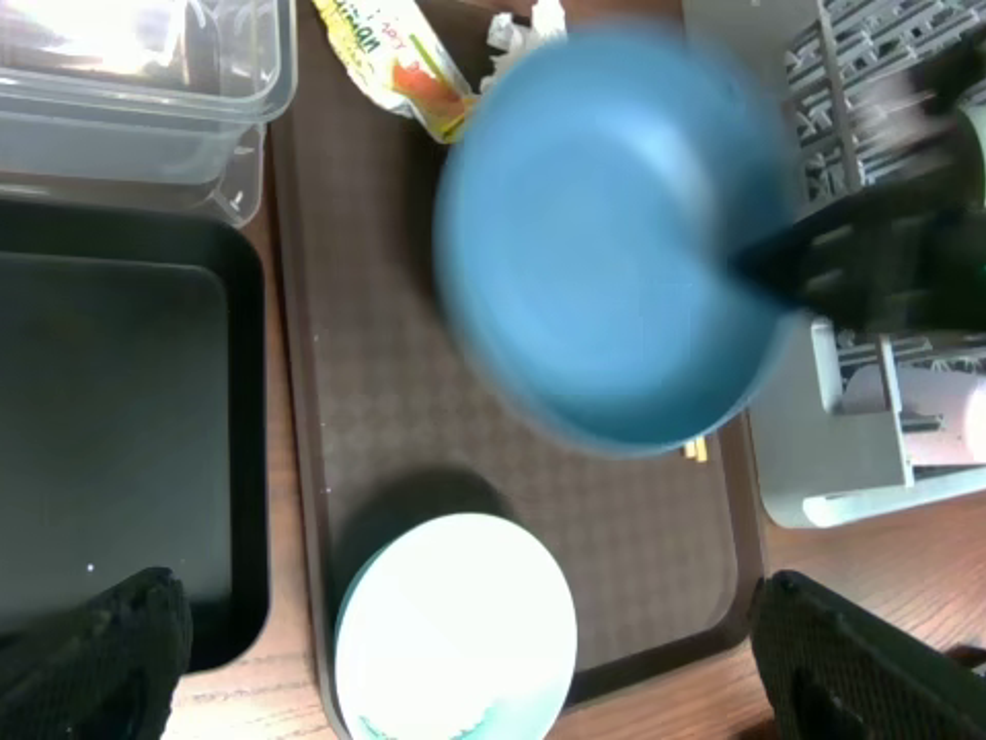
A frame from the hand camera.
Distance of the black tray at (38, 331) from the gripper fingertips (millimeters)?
265 mm.

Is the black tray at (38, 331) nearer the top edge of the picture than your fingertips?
Yes.

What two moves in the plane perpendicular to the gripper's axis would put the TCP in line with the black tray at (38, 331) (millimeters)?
Left: 183 mm, then down: 37 mm.

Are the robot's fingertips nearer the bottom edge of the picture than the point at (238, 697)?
No.

